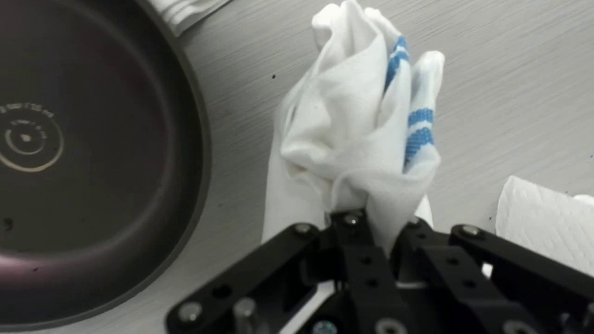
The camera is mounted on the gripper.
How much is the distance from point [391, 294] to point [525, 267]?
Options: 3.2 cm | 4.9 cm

4.9 cm

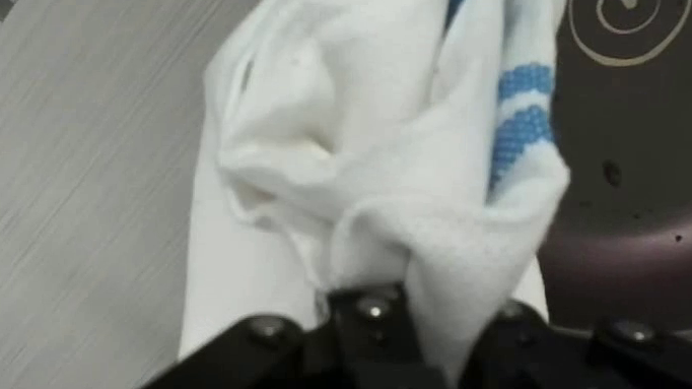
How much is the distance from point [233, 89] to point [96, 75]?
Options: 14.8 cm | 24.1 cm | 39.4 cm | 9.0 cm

24.1 cm

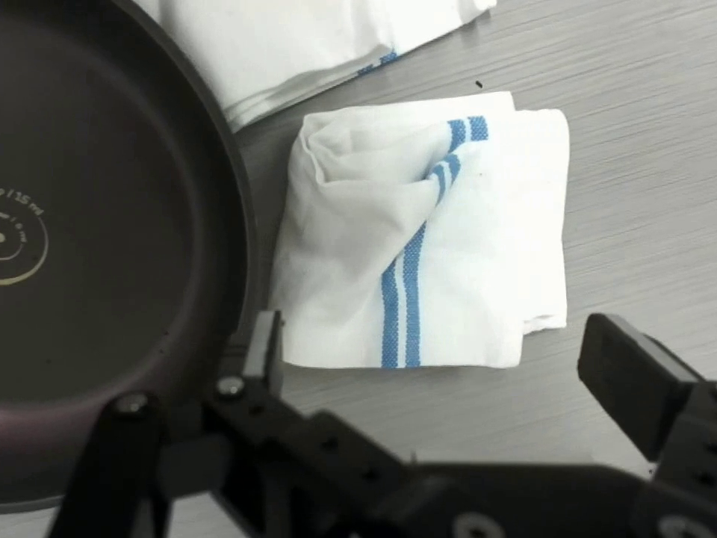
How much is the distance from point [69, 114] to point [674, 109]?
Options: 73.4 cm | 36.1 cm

36.1 cm

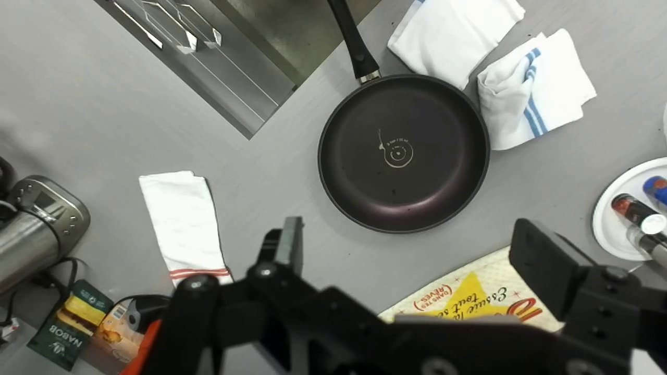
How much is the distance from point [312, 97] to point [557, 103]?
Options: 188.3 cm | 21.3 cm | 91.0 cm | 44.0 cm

44.0 cm

